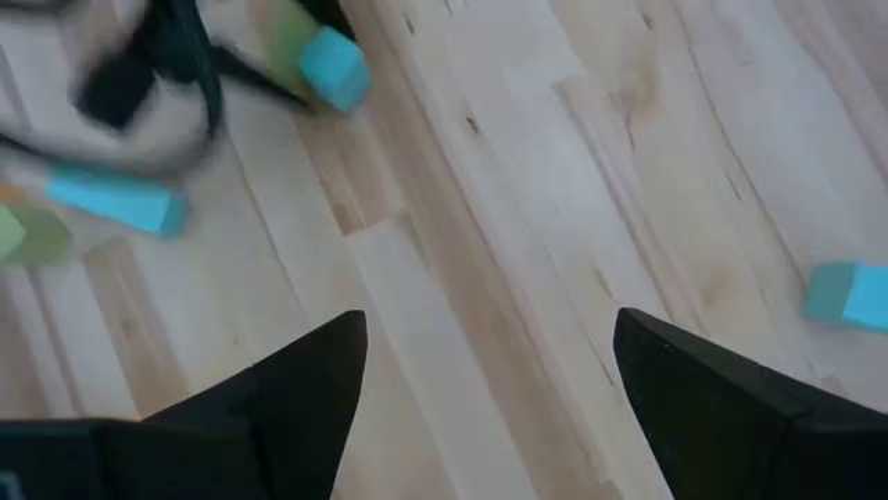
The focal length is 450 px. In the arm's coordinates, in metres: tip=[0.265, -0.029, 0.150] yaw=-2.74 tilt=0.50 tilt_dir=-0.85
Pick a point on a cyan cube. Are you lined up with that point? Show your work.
Cyan cube: pixel (847, 299)
Where the gripper would land: (515, 315)
Offset right in the picture ≈ 0.161 m
Offset up in the picture ≈ 0.009 m
Picture right, in the arm's axes = (cos(yaw), sin(yaw)) = (cos(-2.74), sin(-2.74)) = (-0.920, -0.391)
Picture up, in the arm's axes = (-sin(yaw), cos(yaw)) = (0.391, -0.920)
Move = offset right × picture right + offset up × picture up = 0.161 × (-0.920, -0.391) + 0.009 × (0.391, -0.920) = (-0.145, -0.071) m
New position = tip + move = (0.265, -0.029) + (-0.145, -0.071) = (0.120, -0.100) m
Length of the move = √((-0.145)² + (-0.071)²) = 0.161 m
Lined up (within 0.02 m)? 0.161 ≥ 0.02, so no
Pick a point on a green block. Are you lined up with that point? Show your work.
Green block: pixel (35, 235)
Where the gripper would land: (515, 315)
Offset right in the picture ≈ -0.304 m
Offset up in the picture ≈ 0.049 m
Picture right, in the arm's axes = (cos(yaw), sin(yaw)) = (cos(-2.74), sin(-2.74)) = (-0.920, -0.391)
Picture up, in the arm's axes = (-sin(yaw), cos(yaw)) = (0.391, -0.920)
Move = offset right × picture right + offset up × picture up = -0.304 × (-0.920, -0.391) + 0.049 × (0.391, -0.920) = (0.299, 0.074) m
New position = tip + move = (0.265, -0.029) + (0.299, 0.074) = (0.564, 0.045) m
Length of the move = √(0.299² + 0.074²) = 0.308 m
Lined up (within 0.02 m)? 0.308 ≥ 0.02, so no
